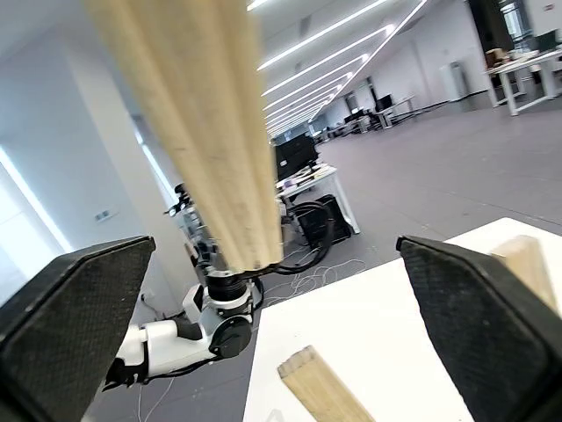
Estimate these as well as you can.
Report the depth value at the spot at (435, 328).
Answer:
About 3.0 in.
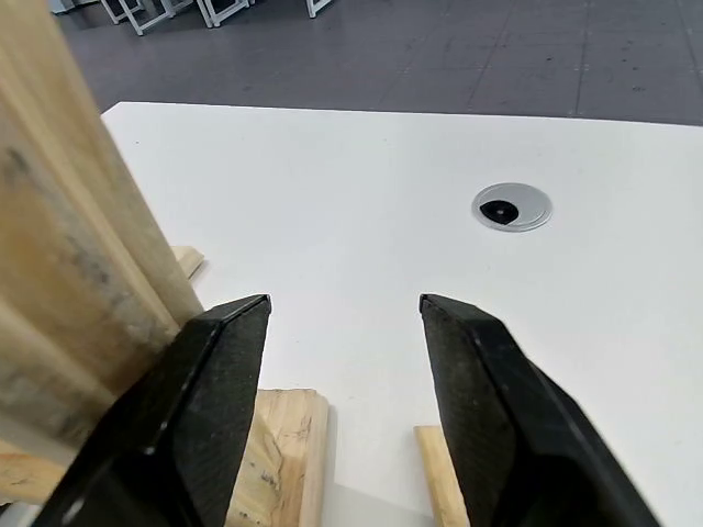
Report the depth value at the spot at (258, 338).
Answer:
About 3.7 in.
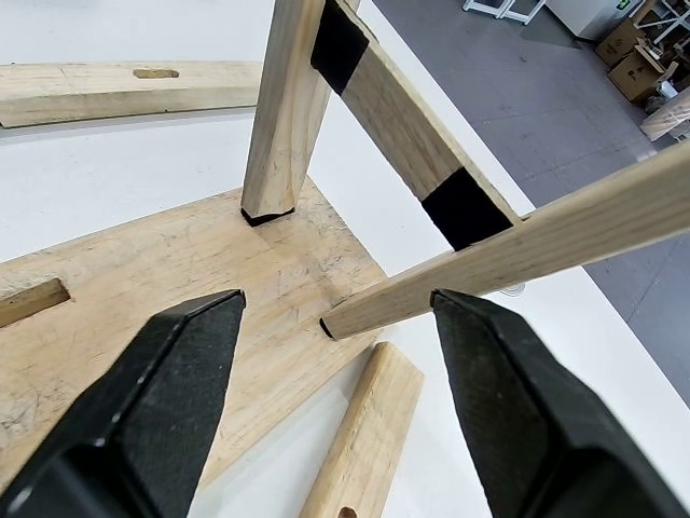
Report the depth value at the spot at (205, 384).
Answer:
About 3.0 in.
